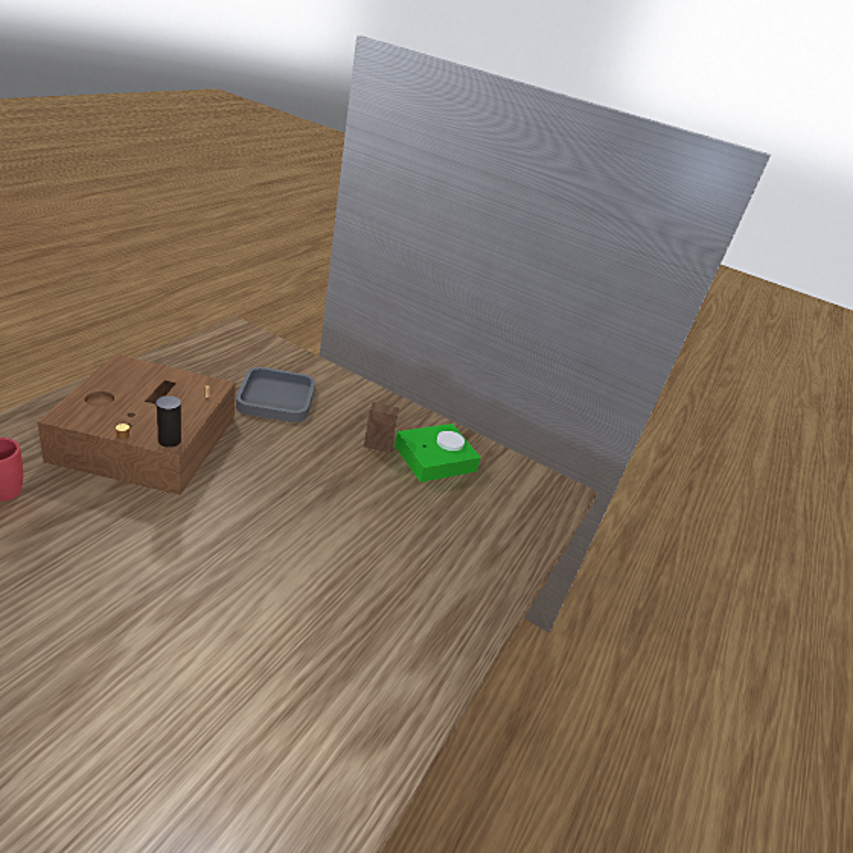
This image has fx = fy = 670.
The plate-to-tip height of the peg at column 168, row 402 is 64 mm.
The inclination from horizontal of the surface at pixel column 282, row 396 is 0 degrees.
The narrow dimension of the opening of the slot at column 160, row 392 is 20 mm.
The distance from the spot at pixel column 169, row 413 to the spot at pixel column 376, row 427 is 330 mm.
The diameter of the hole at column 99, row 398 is 39 mm.
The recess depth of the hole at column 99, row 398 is 8 mm.
